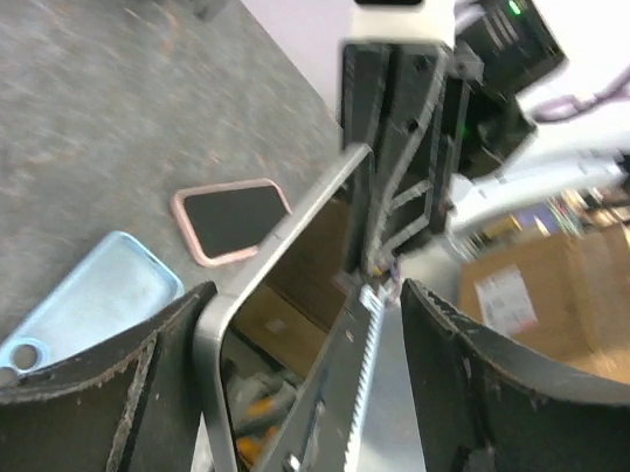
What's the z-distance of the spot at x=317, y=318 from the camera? 7.2 inches
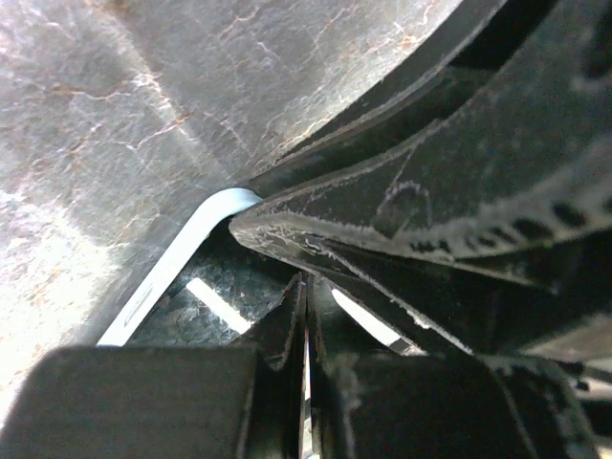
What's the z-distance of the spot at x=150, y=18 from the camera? 3.4 inches
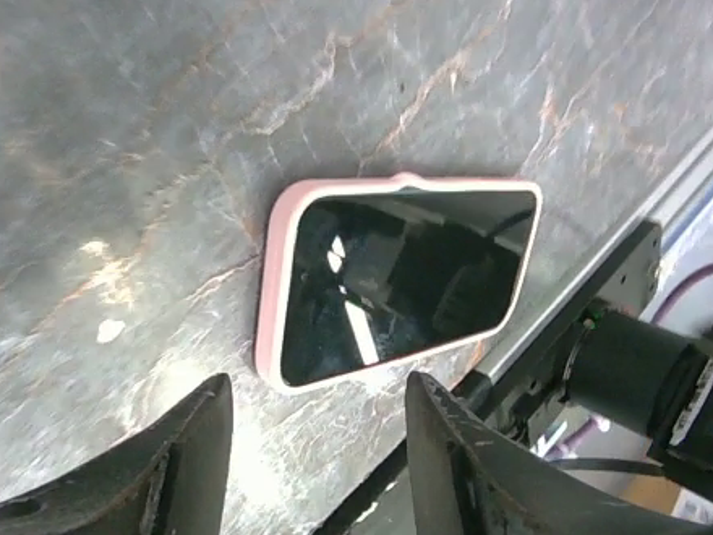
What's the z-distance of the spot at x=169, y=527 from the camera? 3.4 inches
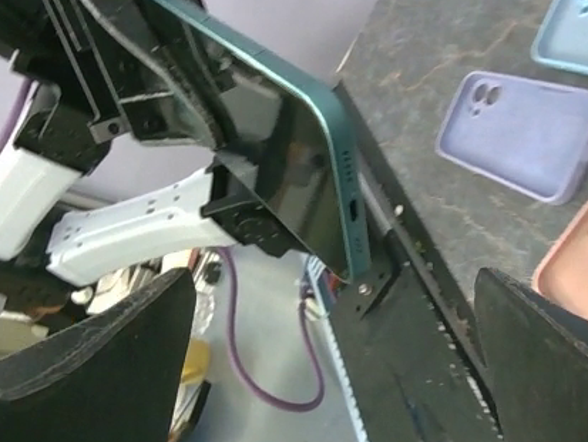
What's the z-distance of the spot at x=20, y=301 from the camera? 23.0 inches
